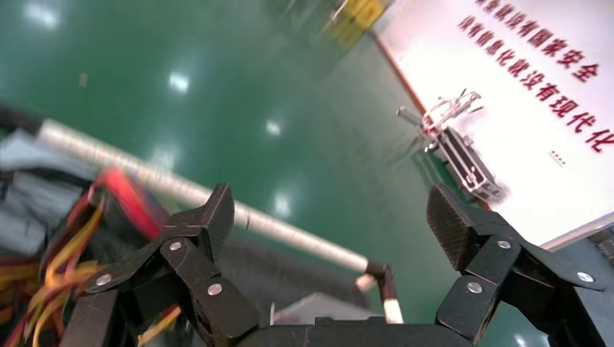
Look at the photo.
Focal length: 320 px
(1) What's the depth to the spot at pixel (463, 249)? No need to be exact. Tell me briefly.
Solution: 5 inches from the camera.
